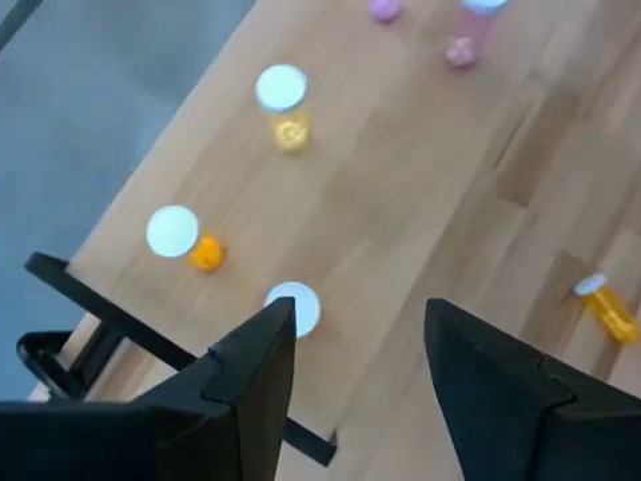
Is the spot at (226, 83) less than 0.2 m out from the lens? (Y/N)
N

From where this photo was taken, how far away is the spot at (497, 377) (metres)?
0.070

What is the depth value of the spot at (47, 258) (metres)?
0.251

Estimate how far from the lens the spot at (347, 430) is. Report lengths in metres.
0.383

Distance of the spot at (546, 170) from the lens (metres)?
0.428

